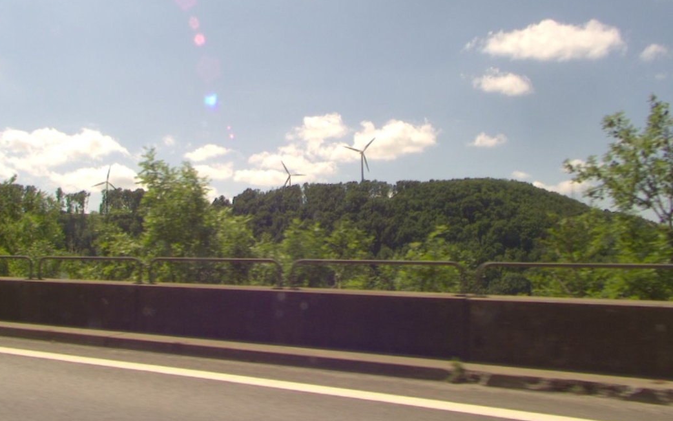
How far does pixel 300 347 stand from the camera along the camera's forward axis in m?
8.30

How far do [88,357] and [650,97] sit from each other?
63.0ft

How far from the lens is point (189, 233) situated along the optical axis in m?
15.5

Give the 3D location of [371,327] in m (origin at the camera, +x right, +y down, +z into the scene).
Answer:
(0.42, 1.42, 8.03)

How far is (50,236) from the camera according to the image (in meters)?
22.0

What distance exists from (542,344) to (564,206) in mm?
10738

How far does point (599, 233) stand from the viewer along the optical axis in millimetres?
21069

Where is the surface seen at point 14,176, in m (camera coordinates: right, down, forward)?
(-13.89, -1.43, 25.97)

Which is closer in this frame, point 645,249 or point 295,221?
point 295,221

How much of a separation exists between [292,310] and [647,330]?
4.06m

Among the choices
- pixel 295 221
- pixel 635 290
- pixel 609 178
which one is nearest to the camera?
pixel 295 221

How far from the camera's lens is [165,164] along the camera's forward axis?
1524 centimetres

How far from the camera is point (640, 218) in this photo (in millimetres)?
19934

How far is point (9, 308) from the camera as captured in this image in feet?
34.7

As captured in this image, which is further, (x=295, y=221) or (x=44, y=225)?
(x=44, y=225)

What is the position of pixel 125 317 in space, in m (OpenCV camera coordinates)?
(-3.31, 1.61, 9.55)

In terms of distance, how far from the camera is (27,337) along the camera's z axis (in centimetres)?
949

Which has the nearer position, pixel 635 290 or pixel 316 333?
pixel 316 333

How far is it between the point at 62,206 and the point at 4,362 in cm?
1549

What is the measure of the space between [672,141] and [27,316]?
1869cm

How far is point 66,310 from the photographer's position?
1006 centimetres

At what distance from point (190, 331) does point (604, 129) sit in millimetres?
15824

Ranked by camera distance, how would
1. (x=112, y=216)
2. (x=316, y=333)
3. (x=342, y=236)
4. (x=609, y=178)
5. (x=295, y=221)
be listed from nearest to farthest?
(x=316, y=333), (x=295, y=221), (x=609, y=178), (x=112, y=216), (x=342, y=236)
